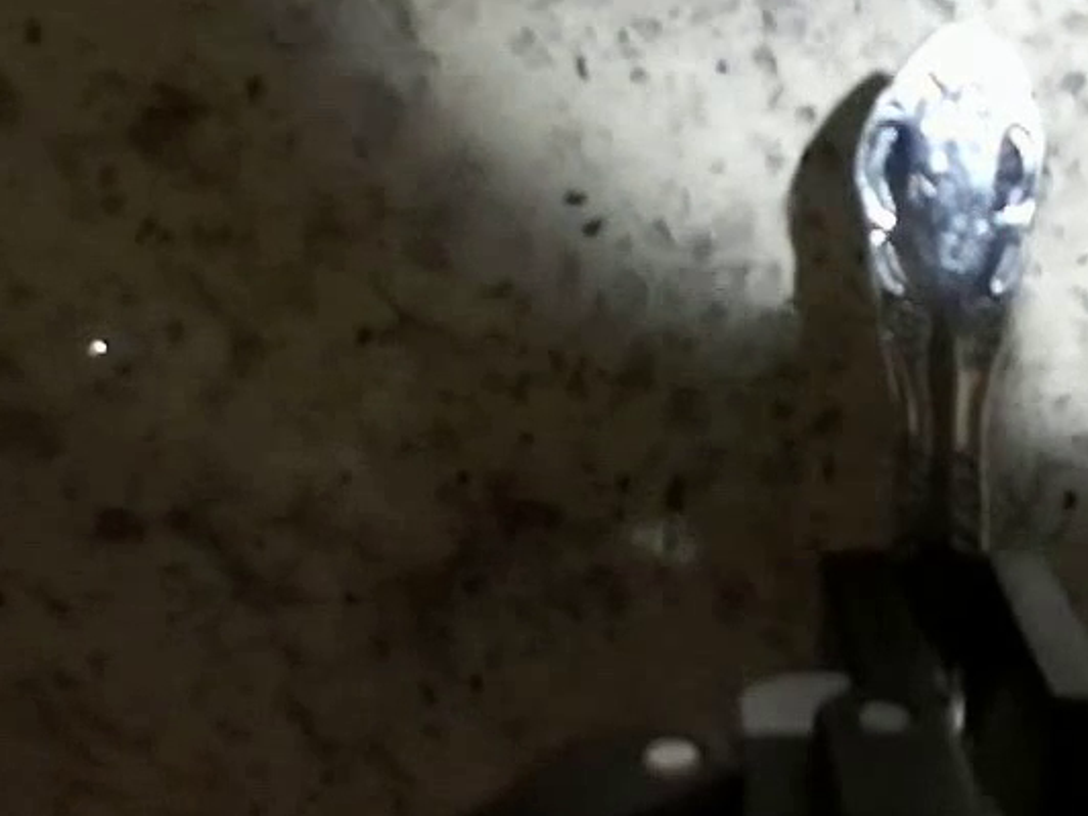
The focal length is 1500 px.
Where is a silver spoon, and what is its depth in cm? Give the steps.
Position in the image: (954, 189)
Opposite edges: (901, 461), (970, 23)
Size in the image = √((970 - 901)² + (461 - 23)²) = 443 px
True size ≈ 5.1 cm
Distance = focal length × true size / size in the image = 1500 × 5.1 / 443 = 17.3 cm
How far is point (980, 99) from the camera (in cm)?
16.8
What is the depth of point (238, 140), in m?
0.168
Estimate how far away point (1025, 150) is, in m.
0.168
